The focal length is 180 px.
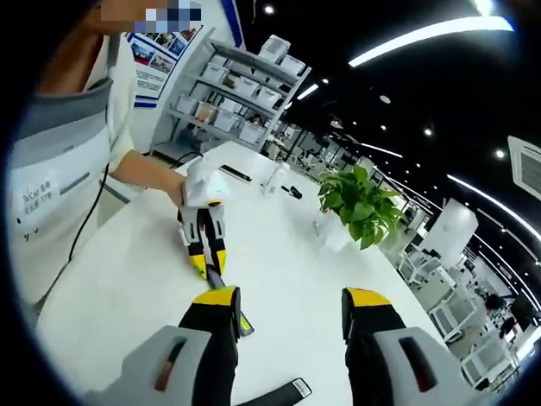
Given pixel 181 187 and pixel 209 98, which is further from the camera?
pixel 209 98

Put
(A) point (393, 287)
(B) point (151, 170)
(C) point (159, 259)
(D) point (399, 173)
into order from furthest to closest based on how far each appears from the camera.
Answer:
(D) point (399, 173) > (A) point (393, 287) > (B) point (151, 170) > (C) point (159, 259)

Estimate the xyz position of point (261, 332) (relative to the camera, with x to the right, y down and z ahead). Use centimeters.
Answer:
(-2.1, 21.5, 24.8)

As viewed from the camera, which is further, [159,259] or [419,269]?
[419,269]

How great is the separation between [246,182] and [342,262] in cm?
54.3

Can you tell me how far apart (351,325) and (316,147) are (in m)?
5.680

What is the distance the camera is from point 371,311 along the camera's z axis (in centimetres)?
6.9

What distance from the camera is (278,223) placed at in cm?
65.2

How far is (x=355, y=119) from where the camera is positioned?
446.6 cm

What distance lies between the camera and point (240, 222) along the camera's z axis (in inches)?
20.78

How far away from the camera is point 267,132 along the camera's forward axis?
224.4 centimetres

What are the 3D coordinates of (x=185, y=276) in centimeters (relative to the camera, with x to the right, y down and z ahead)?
(-15.3, 12.7, 27.6)

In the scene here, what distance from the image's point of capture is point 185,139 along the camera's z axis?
2907 millimetres

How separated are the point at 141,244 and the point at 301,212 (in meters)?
0.720

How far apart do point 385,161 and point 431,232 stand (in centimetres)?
267.9

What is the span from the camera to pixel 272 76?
7.891ft

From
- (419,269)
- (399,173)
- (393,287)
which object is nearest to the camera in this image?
(393,287)

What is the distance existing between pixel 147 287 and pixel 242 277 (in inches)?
7.59

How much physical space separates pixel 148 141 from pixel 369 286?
2780mm

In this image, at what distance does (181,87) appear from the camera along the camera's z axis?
1.989 meters

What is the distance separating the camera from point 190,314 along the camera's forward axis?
0.238 ft

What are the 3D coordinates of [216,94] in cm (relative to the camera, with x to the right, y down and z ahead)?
(-124.8, -238.3, 337.3)

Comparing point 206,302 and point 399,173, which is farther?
point 399,173
